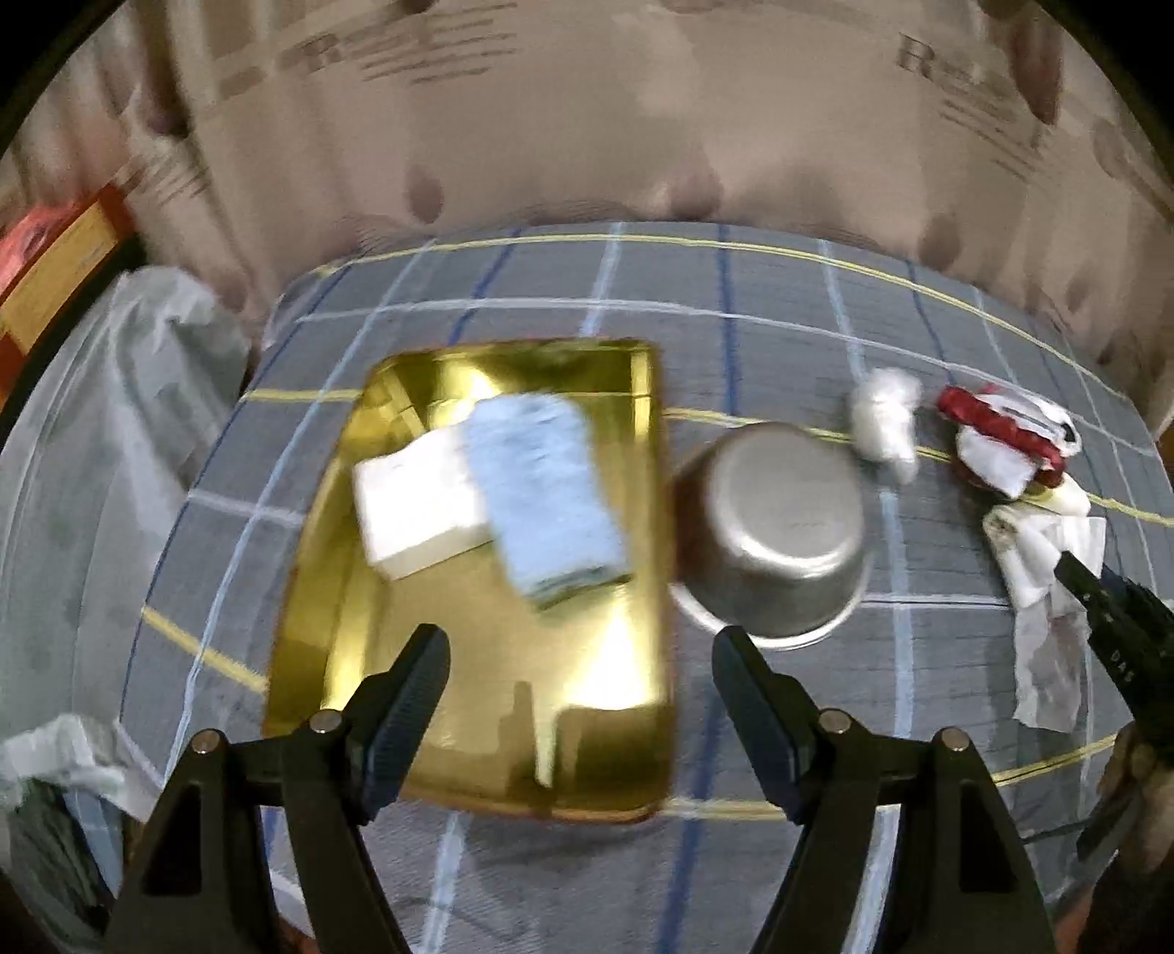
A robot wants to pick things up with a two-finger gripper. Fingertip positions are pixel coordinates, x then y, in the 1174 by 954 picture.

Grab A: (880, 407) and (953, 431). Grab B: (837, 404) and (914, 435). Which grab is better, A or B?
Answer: B

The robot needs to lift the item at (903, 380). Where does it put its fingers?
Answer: [[825, 416], [923, 448]]

